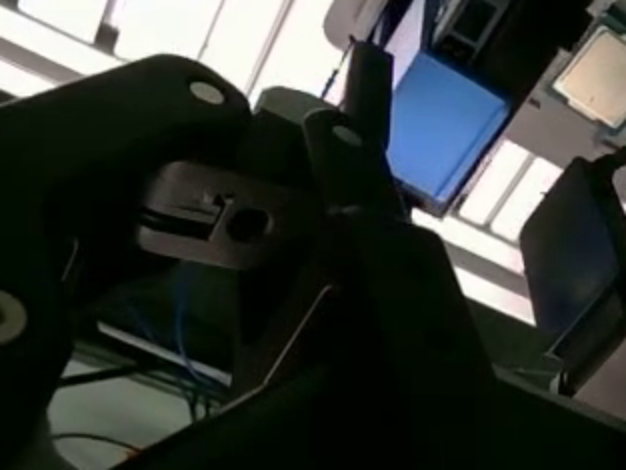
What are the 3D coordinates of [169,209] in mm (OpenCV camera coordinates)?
(-18, -3, 103)

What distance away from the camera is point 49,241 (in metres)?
0.079

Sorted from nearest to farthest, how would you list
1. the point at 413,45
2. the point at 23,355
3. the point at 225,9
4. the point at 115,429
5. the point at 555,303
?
the point at 23,355 < the point at 555,303 < the point at 413,45 < the point at 225,9 < the point at 115,429

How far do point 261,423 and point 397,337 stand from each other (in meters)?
0.015

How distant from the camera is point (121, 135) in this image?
3.68 inches

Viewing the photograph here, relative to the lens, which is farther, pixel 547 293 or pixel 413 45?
pixel 413 45

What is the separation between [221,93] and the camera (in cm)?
10.9

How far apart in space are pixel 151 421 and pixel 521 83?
4.421 feet

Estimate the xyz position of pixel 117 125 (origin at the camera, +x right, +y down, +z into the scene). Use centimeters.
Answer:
(-2.3, -1.3, 9.5)

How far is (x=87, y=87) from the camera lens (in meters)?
0.099

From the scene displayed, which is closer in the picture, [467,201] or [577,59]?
[577,59]

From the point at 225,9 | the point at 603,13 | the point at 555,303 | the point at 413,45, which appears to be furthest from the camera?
the point at 225,9

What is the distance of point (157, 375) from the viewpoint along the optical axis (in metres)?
1.351

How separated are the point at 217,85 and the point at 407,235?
0.119 feet

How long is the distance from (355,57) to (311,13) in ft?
0.554

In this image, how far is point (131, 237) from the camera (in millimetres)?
103

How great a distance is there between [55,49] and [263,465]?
293 millimetres

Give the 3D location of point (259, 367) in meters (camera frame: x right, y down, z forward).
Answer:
(-0.007, 0.017, 0.102)

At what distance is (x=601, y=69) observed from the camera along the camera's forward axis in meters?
0.282

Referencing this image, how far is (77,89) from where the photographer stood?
9.8 centimetres

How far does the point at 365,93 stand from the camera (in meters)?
0.132

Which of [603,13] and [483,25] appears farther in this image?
[603,13]

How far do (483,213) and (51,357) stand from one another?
0.961 feet
